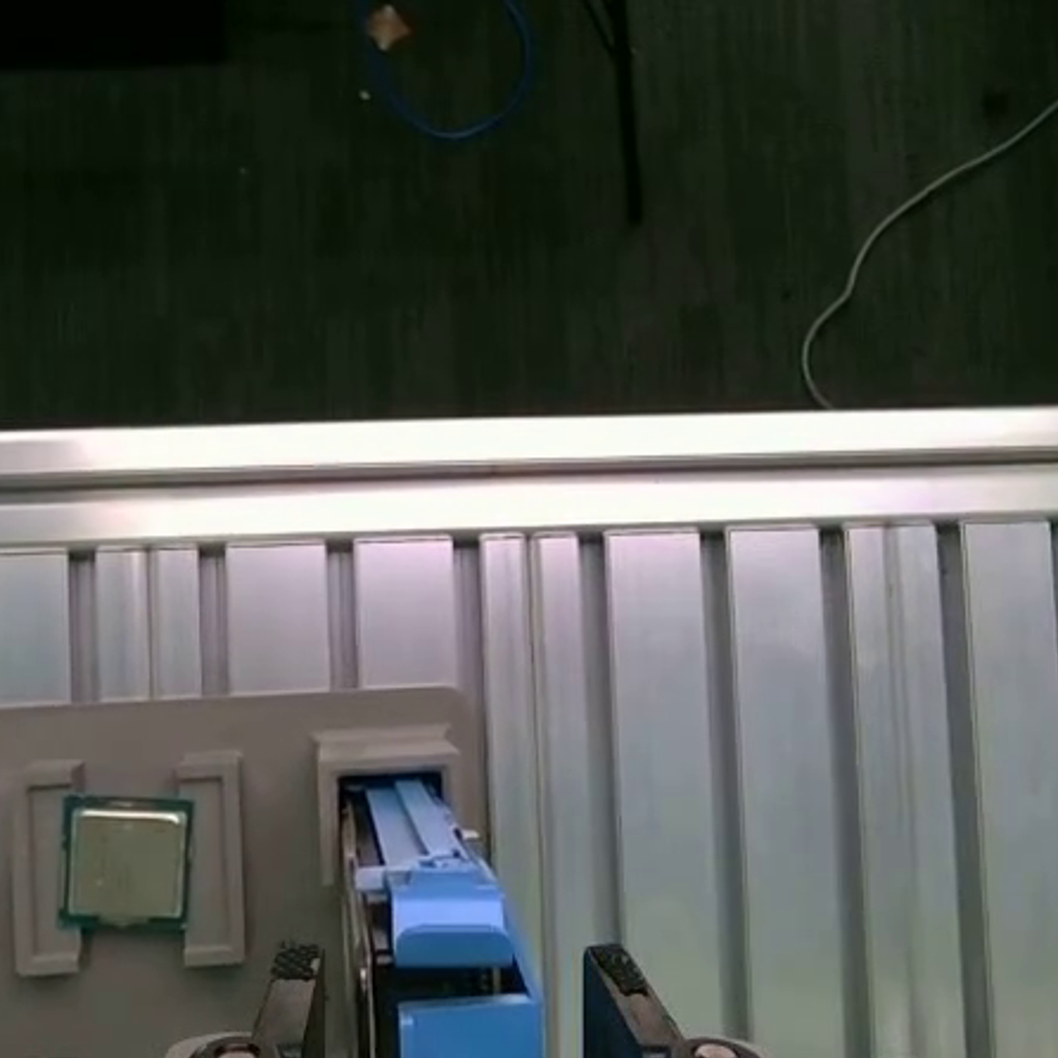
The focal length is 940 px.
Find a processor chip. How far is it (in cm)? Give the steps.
Position in the image: (124, 843)
Endpoints: (123, 926), (128, 800)
Size in the image = √((128 - 123)² + (926 - 800)²) = 126 px
Real size ≈ 3.5 cm
Distance = focal length · real size / size in the image = 940 · 3.5 / 126 = 26.1 cm
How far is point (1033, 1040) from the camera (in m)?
0.295
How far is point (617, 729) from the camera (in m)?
0.293
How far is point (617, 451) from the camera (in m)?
0.296
